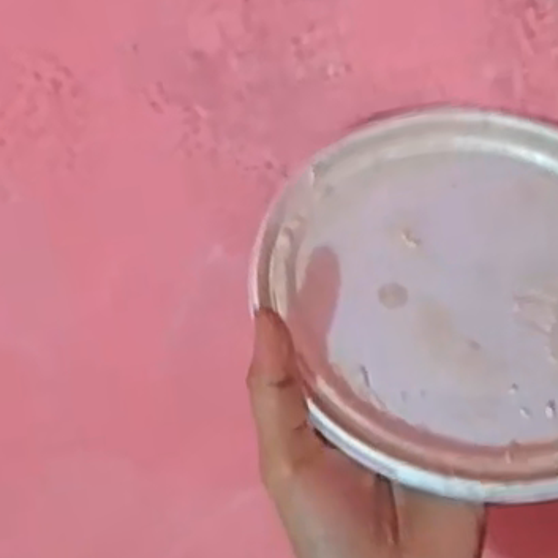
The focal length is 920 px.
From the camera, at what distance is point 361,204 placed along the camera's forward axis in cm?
39.7

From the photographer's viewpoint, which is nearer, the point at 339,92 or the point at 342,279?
the point at 342,279

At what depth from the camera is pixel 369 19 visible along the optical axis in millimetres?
394

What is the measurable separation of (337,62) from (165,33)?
76 mm

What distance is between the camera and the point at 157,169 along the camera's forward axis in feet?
1.592

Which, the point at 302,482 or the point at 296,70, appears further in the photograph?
the point at 296,70

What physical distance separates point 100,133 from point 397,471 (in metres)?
0.235

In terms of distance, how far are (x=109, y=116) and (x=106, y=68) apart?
29mm

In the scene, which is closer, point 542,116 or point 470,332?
point 470,332

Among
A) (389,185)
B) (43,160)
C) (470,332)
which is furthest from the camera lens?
(43,160)

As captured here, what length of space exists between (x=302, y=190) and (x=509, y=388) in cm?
12.2

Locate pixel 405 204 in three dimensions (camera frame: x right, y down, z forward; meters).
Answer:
(0.054, -0.032, 0.397)

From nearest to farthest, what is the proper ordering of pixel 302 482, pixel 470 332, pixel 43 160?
1. pixel 302 482
2. pixel 470 332
3. pixel 43 160

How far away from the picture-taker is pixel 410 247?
38.7 centimetres

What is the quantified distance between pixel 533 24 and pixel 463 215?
0.272 ft

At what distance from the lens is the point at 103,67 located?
1.407 ft

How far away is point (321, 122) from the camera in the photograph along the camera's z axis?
0.438 metres

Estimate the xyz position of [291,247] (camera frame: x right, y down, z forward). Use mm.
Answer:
(5, -13, 384)

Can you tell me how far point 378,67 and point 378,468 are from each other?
18.1 centimetres

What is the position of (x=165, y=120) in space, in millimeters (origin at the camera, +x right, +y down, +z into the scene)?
(-55, -76, 452)

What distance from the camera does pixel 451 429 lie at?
0.342 meters

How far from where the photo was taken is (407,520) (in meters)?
0.330

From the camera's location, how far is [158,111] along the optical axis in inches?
17.63
